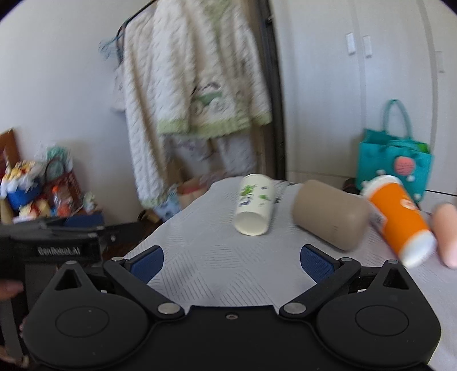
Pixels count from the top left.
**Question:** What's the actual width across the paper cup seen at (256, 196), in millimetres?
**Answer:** My estimate is 55 millimetres.

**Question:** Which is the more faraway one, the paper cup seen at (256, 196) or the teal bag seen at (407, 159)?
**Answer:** The teal bag, I'd say.

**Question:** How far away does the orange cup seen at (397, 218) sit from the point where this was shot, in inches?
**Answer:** About 8.9 inches from the camera.

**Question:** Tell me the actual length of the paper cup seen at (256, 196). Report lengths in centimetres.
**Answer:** It measures roughly 10.1 centimetres.

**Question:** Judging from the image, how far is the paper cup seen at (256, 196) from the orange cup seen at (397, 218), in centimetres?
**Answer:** It's about 21.6 centimetres.

